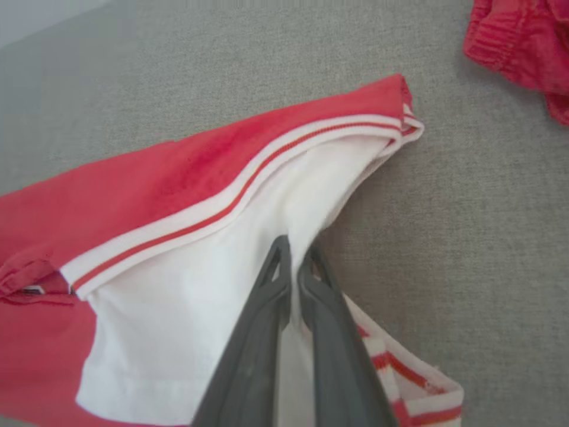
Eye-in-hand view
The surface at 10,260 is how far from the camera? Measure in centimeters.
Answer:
18.5
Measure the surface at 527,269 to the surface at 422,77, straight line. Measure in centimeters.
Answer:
9.9
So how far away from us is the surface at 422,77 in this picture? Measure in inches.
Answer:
5.5
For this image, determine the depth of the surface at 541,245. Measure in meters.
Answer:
0.105
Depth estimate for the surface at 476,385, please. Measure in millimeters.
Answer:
101
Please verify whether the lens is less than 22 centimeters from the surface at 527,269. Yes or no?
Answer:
yes
